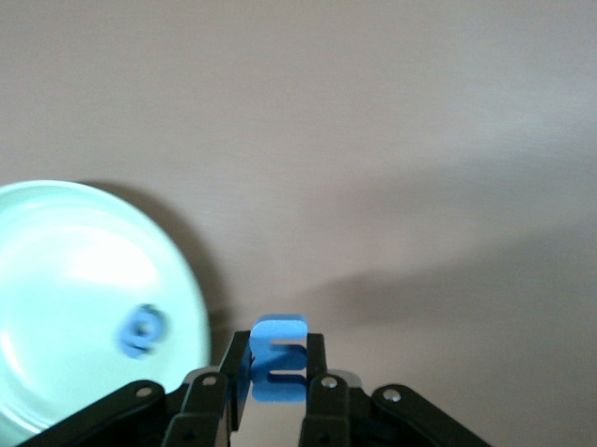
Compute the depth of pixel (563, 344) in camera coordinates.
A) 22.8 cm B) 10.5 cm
A)
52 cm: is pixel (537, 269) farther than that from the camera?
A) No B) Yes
A)
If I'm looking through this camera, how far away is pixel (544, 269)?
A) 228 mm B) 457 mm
A)
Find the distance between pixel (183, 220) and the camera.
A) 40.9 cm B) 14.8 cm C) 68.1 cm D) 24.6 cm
D)
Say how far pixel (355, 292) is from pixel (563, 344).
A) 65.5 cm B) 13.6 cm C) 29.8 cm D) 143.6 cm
B)
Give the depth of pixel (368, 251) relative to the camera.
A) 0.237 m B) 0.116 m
A)
